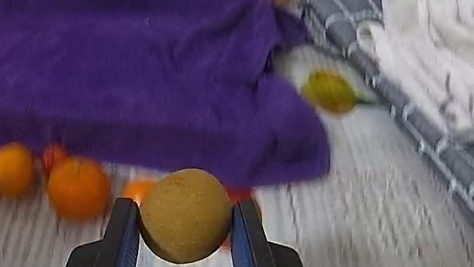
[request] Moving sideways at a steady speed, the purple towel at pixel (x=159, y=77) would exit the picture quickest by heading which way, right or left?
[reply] Left.
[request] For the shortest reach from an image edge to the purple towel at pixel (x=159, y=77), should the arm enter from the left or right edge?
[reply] Left.
